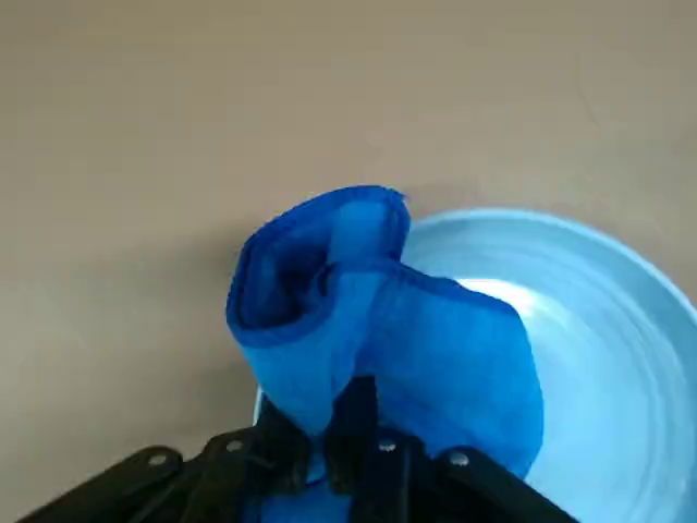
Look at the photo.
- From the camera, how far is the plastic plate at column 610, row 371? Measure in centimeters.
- 18.4 cm.
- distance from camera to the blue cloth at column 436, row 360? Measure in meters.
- 0.129 m.
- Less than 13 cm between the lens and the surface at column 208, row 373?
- No.
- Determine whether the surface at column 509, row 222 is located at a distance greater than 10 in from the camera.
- No.
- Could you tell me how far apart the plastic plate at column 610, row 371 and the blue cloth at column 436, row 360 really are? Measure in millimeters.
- 105 mm.
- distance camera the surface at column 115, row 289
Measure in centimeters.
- 20.7 cm.
